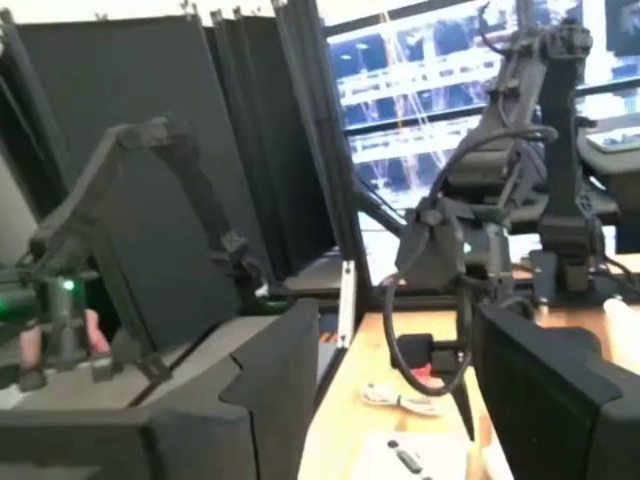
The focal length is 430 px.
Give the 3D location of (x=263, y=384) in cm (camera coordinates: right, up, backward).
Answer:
(-0.8, -2.2, -6.6)

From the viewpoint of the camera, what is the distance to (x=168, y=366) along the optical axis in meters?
2.407

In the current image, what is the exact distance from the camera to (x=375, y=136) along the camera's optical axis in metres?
3.655

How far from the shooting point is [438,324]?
0.702 metres

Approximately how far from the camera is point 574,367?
0.216 ft

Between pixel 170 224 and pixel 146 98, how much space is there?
0.660m

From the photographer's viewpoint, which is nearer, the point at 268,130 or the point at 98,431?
the point at 98,431

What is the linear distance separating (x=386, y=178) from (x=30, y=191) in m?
2.481

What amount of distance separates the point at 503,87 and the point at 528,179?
11.8 cm

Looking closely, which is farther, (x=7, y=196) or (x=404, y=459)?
(x=7, y=196)

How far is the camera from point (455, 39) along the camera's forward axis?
10.164 feet

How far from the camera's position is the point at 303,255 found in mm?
3008

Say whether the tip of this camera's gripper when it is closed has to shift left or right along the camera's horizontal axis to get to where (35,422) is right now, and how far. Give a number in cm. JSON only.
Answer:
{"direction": "left", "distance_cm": 4.4}

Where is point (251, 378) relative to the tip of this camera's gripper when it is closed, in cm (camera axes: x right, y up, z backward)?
(-3.1, -0.3, 4.0)

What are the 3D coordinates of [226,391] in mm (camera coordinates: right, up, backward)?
(-13, -22, -64)

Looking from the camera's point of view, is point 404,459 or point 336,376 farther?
point 336,376

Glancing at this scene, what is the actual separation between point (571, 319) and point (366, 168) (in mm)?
3230

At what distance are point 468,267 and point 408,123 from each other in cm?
335.5

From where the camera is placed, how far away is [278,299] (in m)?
0.893

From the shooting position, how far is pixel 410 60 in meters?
3.278

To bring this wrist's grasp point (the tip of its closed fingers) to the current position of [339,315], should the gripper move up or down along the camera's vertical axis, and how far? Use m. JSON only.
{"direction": "down", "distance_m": 0.109}

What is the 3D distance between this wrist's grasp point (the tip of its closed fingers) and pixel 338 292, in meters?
0.724

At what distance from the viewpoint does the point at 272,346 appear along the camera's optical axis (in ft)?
0.262

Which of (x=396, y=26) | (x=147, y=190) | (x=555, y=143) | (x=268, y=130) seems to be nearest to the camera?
(x=555, y=143)

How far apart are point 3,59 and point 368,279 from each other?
7.469 feet

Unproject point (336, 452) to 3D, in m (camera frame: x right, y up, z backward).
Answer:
(0.020, -0.249, -0.505)

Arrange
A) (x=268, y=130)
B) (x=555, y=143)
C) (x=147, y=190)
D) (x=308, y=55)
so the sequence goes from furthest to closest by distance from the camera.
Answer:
1. (x=268, y=130)
2. (x=147, y=190)
3. (x=308, y=55)
4. (x=555, y=143)
